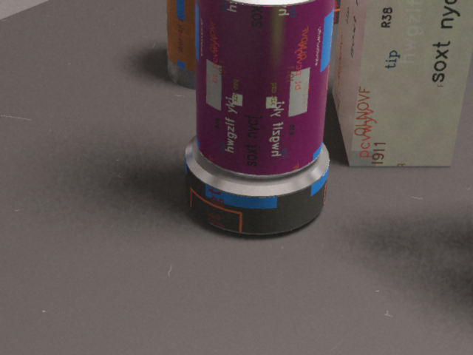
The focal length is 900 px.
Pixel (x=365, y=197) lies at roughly 55.0 cm from the camera.
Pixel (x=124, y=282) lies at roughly 48.2 cm from the camera.
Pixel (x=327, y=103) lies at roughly 64.5 cm from the camera.
